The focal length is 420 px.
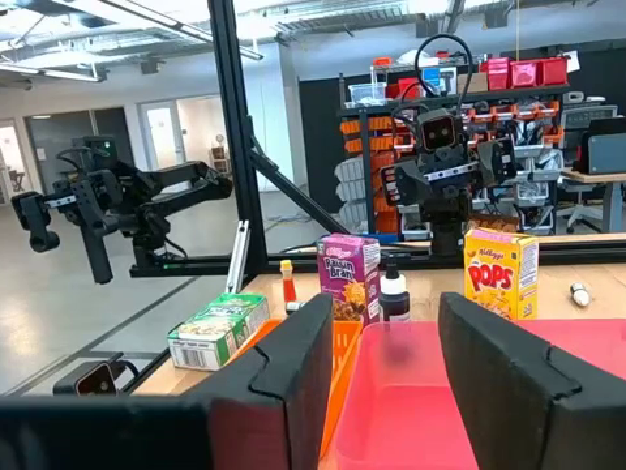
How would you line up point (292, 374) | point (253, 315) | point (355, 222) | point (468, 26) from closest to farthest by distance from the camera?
1. point (292, 374)
2. point (253, 315)
3. point (355, 222)
4. point (468, 26)

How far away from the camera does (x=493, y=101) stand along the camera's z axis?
7.143 feet

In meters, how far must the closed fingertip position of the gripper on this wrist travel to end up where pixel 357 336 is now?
0.323

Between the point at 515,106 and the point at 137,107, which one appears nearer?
the point at 515,106

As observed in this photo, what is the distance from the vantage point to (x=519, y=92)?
2059mm

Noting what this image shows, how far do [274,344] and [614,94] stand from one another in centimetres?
525.6

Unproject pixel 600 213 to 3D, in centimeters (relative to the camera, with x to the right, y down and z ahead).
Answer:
(252.3, -18.9, 350.5)

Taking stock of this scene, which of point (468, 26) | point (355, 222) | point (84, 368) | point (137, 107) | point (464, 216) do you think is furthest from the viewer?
point (137, 107)

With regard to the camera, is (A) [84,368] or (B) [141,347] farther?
(B) [141,347]

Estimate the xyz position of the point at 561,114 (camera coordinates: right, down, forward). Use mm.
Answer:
(1279, -621, 2075)

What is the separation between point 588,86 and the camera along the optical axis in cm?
417.7

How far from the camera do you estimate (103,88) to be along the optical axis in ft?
16.561

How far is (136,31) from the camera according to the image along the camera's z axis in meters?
4.769

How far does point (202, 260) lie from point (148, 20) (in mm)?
4261

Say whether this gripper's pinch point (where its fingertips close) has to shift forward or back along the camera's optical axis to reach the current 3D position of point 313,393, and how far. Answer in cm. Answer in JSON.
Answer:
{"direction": "back", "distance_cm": 3.1}

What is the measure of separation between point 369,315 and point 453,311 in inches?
17.69

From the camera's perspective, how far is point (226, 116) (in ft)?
2.542

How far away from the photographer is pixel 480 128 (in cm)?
217.5

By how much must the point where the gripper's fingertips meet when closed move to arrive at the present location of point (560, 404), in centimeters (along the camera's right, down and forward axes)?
(1.4, 0.4, -5.4)

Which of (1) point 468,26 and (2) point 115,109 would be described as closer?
(1) point 468,26

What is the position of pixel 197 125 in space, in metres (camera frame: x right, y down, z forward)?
(-1.351, -1.285, 5.098)

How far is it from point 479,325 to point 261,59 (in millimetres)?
5313

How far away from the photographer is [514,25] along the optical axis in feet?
14.884

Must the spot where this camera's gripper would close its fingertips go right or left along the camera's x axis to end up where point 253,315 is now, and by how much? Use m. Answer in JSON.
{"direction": "left", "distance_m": 0.094}

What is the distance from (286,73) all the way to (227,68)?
4499 mm

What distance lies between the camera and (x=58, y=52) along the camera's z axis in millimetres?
4828

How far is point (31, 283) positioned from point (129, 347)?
1862 mm
